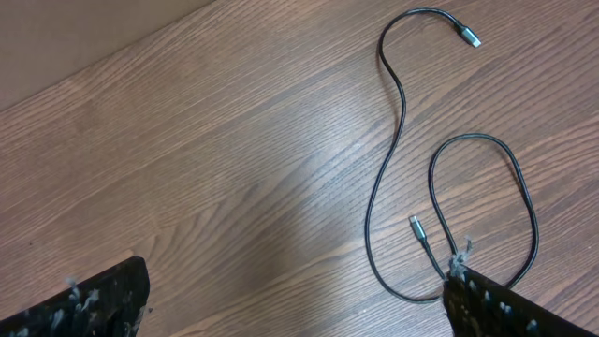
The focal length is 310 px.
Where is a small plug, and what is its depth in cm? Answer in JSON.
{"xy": [466, 34], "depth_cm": 39.5}
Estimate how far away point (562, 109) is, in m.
0.39
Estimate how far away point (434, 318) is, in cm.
37.3
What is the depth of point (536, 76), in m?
0.39
